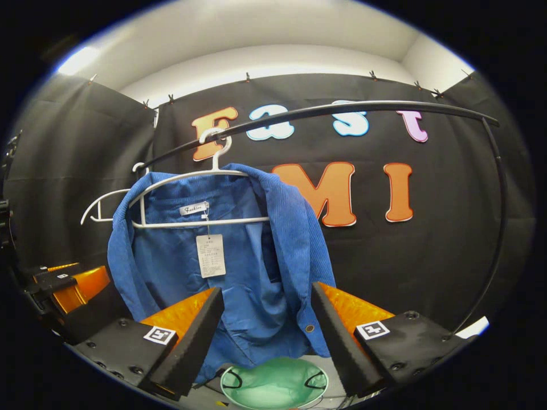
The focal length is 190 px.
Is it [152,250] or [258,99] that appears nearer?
[152,250]

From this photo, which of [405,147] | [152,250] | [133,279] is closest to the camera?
[133,279]

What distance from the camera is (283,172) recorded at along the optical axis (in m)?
0.80

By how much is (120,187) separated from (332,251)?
46.24 inches

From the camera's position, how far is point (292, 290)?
11.83 inches

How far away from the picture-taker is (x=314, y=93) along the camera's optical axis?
802 mm

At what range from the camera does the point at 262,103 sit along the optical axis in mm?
842

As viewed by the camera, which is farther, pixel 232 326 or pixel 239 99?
pixel 239 99

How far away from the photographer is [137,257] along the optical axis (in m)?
0.26

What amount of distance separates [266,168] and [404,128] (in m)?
0.80

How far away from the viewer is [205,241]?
0.31m

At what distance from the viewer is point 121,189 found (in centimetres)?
76.3

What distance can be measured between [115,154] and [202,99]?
65.1cm

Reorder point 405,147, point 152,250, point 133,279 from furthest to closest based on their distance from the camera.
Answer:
point 405,147 → point 152,250 → point 133,279

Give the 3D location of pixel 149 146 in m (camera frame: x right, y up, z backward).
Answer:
(-0.740, 0.408, -0.863)

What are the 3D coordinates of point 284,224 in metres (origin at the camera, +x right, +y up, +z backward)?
(0.018, -0.038, -0.307)

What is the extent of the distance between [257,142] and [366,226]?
0.67 meters

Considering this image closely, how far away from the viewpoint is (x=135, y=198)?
250 mm

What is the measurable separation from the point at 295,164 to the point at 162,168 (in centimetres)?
69.3

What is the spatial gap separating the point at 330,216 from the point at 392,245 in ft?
1.17

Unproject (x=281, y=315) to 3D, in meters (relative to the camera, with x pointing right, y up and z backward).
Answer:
(0.022, -0.281, -0.341)

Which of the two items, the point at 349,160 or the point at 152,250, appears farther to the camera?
the point at 349,160

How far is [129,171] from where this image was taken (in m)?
0.78
